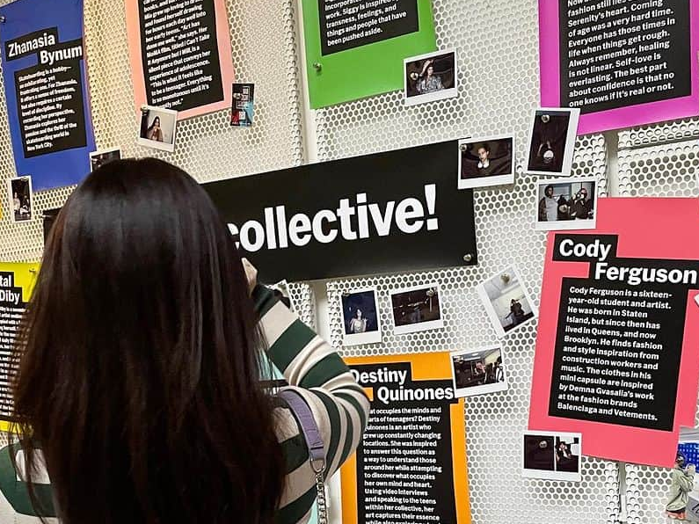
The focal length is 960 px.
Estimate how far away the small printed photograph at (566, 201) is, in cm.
157.9
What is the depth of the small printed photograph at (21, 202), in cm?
235.4
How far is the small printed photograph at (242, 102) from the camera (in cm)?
194.1
